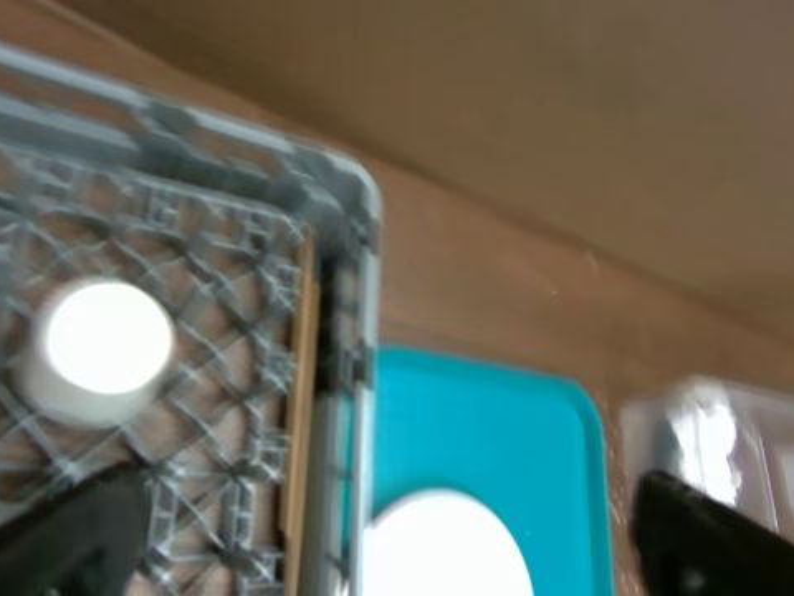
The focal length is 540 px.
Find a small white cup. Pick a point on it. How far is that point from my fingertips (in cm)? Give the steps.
Where the fingertips would meet: at (386, 489), depth ≈ 9.5 cm
Small white cup: at (98, 356), depth ≈ 26.2 cm
Ahead = object depth - fingertip depth = 26.2 - 9.5 = 16.7 cm
Right of the fingertips ≈ -14.3 cm
Down from the fingertips ≈ -0.6 cm
Total distance = sqrt(ahead^2 + right^2 + down^2) = sqrt(16.7^2 + (-14.3)^2 + (-0.6)^2) = 22.0 cm
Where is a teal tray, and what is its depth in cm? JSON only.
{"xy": [487, 429], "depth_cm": 51.1}
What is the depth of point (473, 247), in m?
0.573
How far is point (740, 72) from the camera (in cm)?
38.9
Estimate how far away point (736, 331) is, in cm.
79.7
